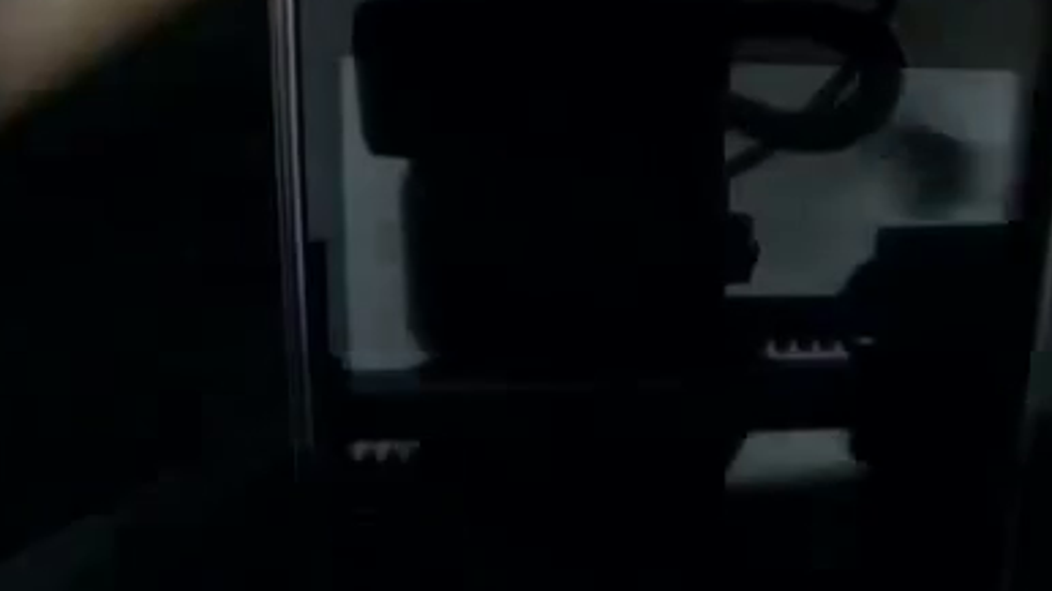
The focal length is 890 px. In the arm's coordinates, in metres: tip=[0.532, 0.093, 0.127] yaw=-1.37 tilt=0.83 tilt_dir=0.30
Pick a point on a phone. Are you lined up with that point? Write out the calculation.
Phone: at (688, 330)
Spot straight below the gripper: (640, 429)
Error right in the picture ≈ 0.005 m
Error up in the picture ≈ 0.002 m
Picture right, in the arm's axes = (cos(yaw), sin(yaw)) = (cos(-1.37), sin(-1.37)) = (0.199, -0.980)
Picture up, in the arm's axes = (-sin(yaw), cos(yaw)) = (0.980, 0.199)
Move = error right × picture right + error up × picture up = 0.005 × (0.199, -0.980) + 0.002 × (0.980, 0.199) = (0.003, -0.005) m
Goal = tip + move = (0.532, 0.093) + (0.003, -0.005) = (0.535, 0.088) m
Distance to move = √(0.003² + (-0.005)²) = 0.006 m
Lined up (within 0.02 m)? 0.006 < 0.02, so yes
